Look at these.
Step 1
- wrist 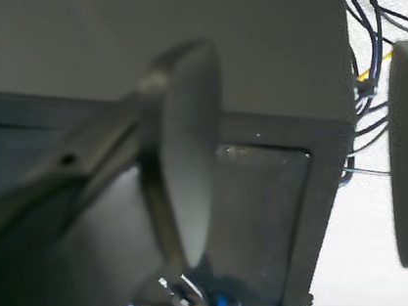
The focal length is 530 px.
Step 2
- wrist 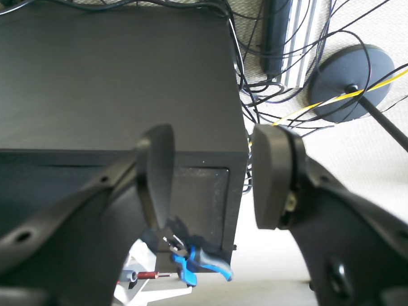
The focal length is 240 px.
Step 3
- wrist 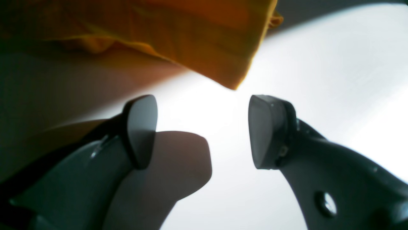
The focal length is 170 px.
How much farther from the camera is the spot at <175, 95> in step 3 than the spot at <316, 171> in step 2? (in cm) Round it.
5 cm
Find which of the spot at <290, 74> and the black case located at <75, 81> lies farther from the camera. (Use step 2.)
the spot at <290, 74>
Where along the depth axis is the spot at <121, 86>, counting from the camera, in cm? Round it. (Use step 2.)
approx. 26 cm
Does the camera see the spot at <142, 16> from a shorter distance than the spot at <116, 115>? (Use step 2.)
nope
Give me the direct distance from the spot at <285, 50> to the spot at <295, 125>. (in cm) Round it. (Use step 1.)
approx. 4 cm
